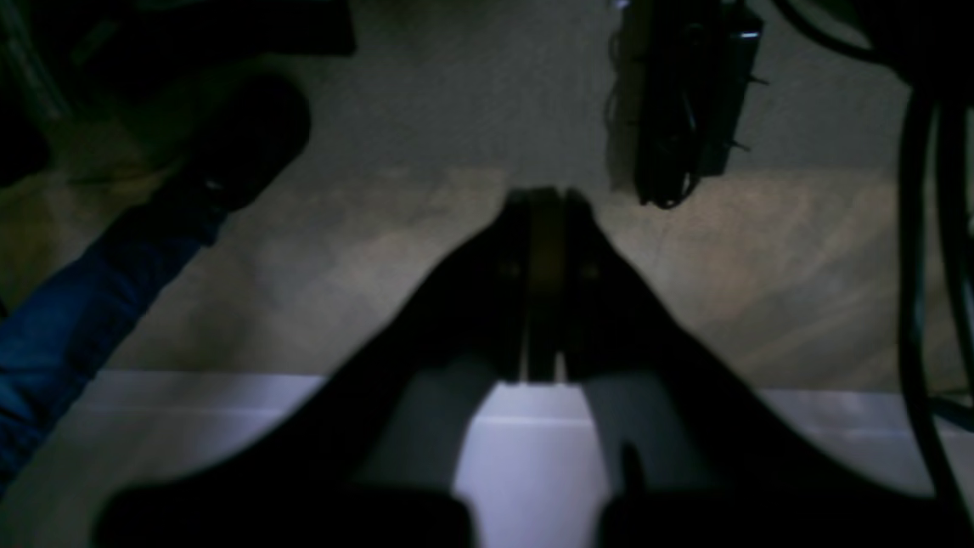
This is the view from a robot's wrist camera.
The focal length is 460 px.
Roughly how long would you say the dark shoe at pixel (252, 138) is? Answer in mm.
Answer: 200
So how far away from us is the dark shoe at pixel (252, 138) in this picture? Answer in mm.
Answer: 687
